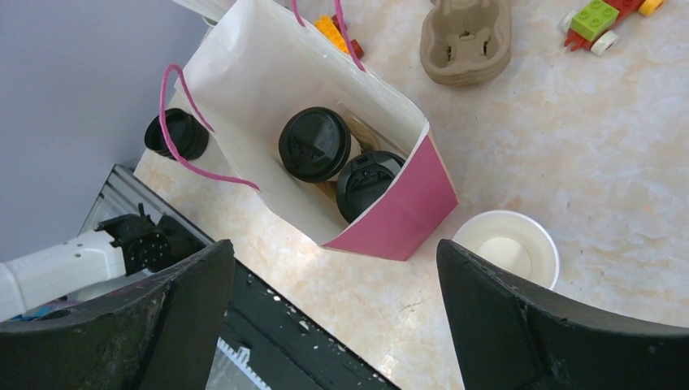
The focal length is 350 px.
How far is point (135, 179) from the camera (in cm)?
73.0
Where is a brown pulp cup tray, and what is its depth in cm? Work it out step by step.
Pixel: (467, 24)
Endpoints: (421, 43), (509, 43)
Span in the image = 509 - 421 = 88 px
True span ~ 10.4 cm
Depth = focal length * true span / span in the image = 350 * 10.4 / 88 = 41.4 cm
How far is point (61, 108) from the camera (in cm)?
63.7
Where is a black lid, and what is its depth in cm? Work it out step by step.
Pixel: (314, 146)
Endpoints: (298, 178), (332, 111)
Span in the image = sqrt((332 - 298)**2 + (178 - 111)**2) = 75 px
True span ~ 8.7 cm
Depth = focal length * true span / span in the image = 350 * 8.7 / 75 = 40.6 cm
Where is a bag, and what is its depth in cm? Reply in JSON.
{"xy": [266, 69], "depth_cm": 36.3}
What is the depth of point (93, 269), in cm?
46.5
